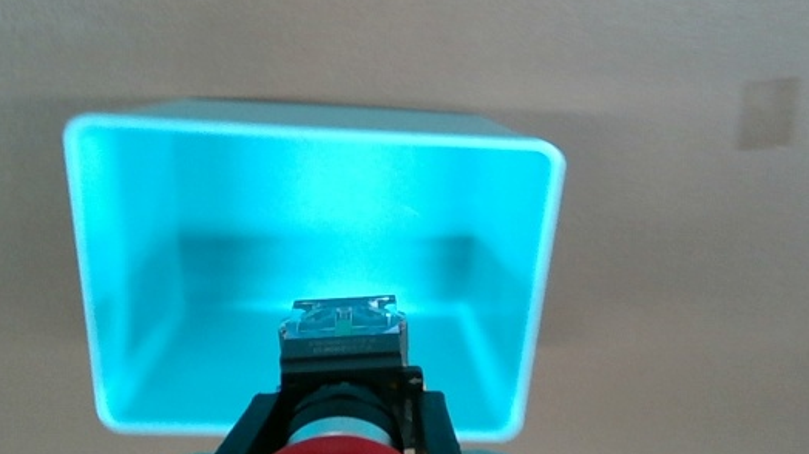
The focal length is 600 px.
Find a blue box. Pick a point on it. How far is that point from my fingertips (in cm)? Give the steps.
Where the fingertips would meet: pixel (348, 426), depth ≈ 16.4 cm
Blue box: pixel (221, 212), depth ≈ 25.1 cm
Forward = object depth - fingertip depth = 25.1 - 16.4 = 8.7 cm
Right of the fingertips ≈ -5.9 cm
Down from the fingertips ≈ -5.7 cm
Total distance = sqrt(forward^2 + right^2 + down^2) = sqrt(8.7^2 + (-5.9)^2 + (-5.7)^2) = 12.0 cm
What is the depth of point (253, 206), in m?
0.251
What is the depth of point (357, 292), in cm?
26.6
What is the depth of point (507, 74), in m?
0.237
